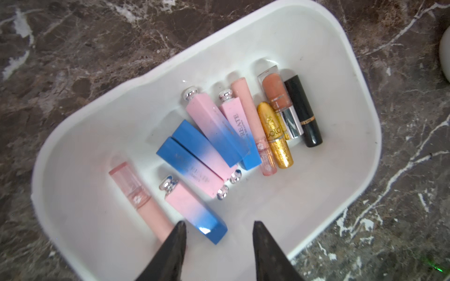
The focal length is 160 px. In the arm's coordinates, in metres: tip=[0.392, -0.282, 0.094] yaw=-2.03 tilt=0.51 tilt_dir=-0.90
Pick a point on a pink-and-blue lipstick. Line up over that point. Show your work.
Pink-and-blue lipstick: at (192, 209)
Spot straight below the gripper: (205, 193)
Gap right in the image ≈ -0.013 m
Gap up in the image ≈ -0.014 m
Image right, in the arm's axes = (cos(yaw), sin(yaw)) = (cos(-2.03), sin(-2.03)) = (-0.443, -0.896)
Image up, in the arm's axes = (-sin(yaw), cos(yaw)) = (0.896, -0.443)
Move = gap right × image right + gap up × image up = -0.013 × (-0.443, -0.896) + (-0.014) × (0.896, -0.443) = (-0.007, 0.018) m
New position = tip + move = (0.392, -0.282) + (-0.007, 0.018) = (0.385, -0.264) m
Distance to move = √((-0.007)² + 0.018²) = 0.019 m
Lined up to begin with (within 0.02 m)? 0.019 < 0.02, so yes
